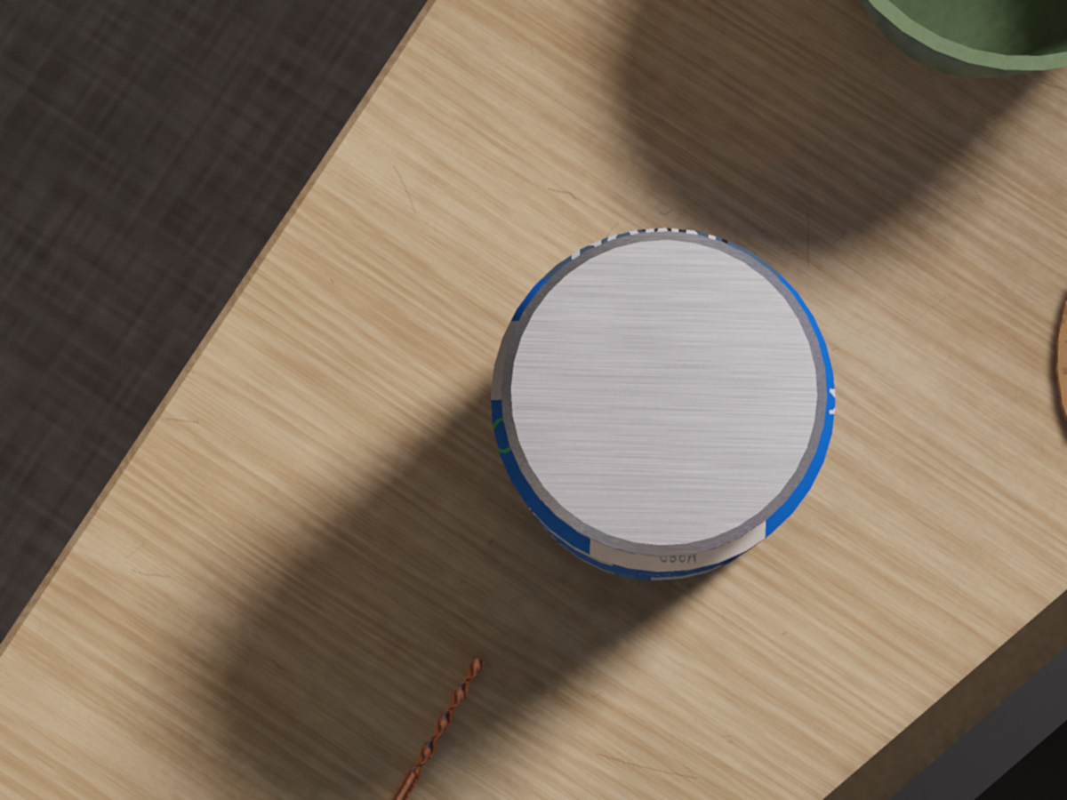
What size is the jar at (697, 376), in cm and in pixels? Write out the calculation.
Real size ≈ 6.9 cm
Edge pixels: (520, 495), (806, 305)
Apparent size = sqrt((806 - 520)^2 + (495 - 305)^2) = 343 px
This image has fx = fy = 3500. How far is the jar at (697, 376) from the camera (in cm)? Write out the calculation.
Depth = focal length * real size / apparent size = 3500 * 6.9 / 343 = 70.4 cm
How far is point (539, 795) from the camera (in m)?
0.805
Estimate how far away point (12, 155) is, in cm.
161.0
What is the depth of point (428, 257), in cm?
81.4
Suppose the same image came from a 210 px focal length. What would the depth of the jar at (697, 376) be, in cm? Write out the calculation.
Depth = focal length * real size / apparent size = 210 * 6.9 / 343 = 4.2 cm
